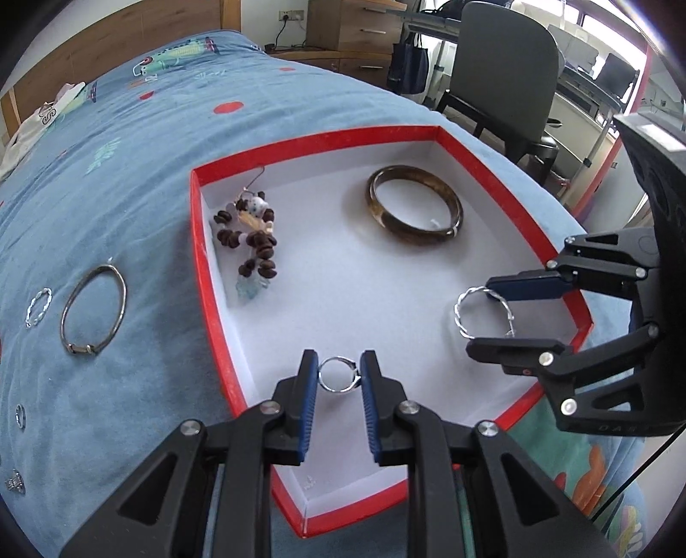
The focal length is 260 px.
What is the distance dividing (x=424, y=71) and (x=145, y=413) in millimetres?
1809

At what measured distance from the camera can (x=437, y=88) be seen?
50.04 inches

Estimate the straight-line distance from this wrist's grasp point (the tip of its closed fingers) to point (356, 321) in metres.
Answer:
0.021

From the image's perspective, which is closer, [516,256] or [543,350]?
[543,350]

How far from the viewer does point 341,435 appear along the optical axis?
10.9cm

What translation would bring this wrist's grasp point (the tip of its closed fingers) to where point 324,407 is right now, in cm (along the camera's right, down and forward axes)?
(-0.7, 2.1, -1.5)

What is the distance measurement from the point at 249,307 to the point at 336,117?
23.9 centimetres

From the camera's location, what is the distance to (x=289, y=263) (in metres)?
0.152

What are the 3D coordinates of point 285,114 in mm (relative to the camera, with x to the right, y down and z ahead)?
(-63, -204, 255)

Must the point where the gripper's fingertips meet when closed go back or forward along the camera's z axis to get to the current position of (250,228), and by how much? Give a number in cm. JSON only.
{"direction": "forward", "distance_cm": 2.2}

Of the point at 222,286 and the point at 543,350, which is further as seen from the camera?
the point at 222,286

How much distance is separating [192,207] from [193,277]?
4.0 cm

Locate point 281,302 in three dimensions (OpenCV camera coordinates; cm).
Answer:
(-3.1, 0.7, 14.0)

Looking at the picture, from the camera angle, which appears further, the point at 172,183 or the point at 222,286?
the point at 172,183

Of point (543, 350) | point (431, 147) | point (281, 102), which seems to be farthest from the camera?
point (281, 102)

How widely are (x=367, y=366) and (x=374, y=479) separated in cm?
5.7

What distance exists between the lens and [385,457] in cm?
6.6

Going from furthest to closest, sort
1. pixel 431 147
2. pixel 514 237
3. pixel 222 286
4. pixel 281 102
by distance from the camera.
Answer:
pixel 281 102 > pixel 431 147 > pixel 514 237 > pixel 222 286

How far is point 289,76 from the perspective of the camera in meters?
0.391

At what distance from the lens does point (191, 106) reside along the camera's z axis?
0.295 metres

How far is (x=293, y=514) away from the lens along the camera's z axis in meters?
0.067

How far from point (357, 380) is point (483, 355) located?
0.227ft

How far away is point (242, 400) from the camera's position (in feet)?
0.297

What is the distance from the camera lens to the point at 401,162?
204mm

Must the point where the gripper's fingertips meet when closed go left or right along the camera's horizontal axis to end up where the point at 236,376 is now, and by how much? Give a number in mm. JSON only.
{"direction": "left", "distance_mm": 41}

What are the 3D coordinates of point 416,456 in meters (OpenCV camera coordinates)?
(0.021, 0.045, 0.059)

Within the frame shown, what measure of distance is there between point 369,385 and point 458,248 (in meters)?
0.122
